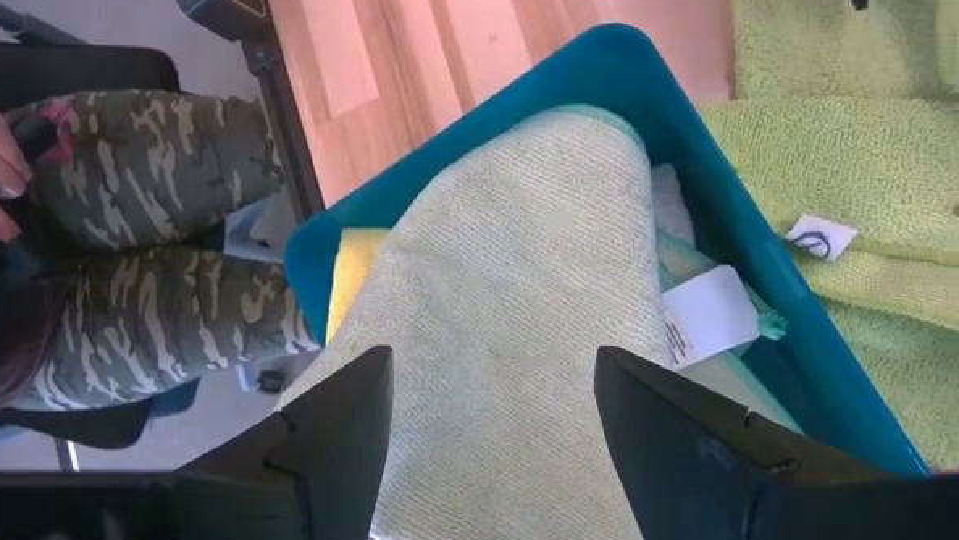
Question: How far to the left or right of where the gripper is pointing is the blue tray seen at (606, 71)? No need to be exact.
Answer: 6 cm right

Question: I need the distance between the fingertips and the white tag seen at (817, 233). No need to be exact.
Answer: approx. 18 cm

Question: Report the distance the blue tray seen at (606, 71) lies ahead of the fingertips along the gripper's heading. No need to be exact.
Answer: approx. 14 cm

